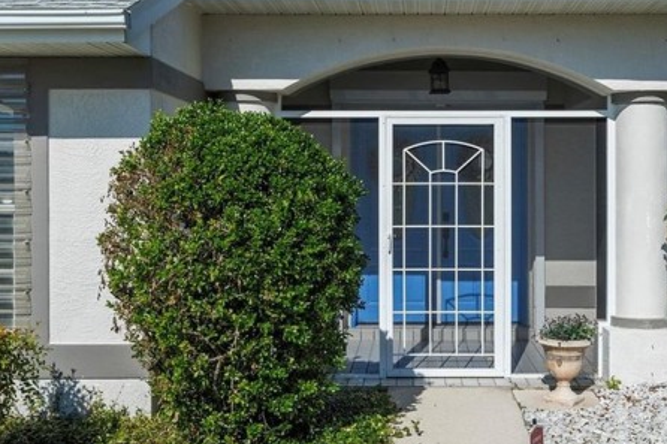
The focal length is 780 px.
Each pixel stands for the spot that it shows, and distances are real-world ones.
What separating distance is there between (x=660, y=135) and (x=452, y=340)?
9.91 feet

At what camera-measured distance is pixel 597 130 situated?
9570 millimetres

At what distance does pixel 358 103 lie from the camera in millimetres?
9708

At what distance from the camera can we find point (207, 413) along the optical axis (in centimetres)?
570

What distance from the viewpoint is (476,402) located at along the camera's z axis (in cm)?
696

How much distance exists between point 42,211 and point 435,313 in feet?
12.8

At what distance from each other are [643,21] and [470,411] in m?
3.98

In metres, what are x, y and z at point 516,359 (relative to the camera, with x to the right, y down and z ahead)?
(2.00, 1.50, 8.46)

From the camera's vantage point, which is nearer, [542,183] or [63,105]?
[63,105]

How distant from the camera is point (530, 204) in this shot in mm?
9741

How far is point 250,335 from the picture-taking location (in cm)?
547

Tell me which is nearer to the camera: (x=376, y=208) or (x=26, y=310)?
(x=26, y=310)

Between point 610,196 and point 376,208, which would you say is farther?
point 376,208

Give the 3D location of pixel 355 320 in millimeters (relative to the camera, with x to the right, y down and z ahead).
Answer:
(289, 1252, 10056)

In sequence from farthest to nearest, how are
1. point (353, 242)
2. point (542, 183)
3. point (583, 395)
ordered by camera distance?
point (542, 183)
point (583, 395)
point (353, 242)

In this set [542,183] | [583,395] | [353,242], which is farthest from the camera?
[542,183]

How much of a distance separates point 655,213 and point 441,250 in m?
2.18

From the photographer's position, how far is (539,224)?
957cm

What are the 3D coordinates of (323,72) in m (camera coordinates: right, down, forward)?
(-0.09, -1.44, 7.53)

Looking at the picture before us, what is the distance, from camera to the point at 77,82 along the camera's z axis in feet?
21.5

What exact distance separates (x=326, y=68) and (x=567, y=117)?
2424 millimetres

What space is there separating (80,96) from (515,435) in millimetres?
4455

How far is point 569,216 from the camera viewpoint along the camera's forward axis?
32.2 feet
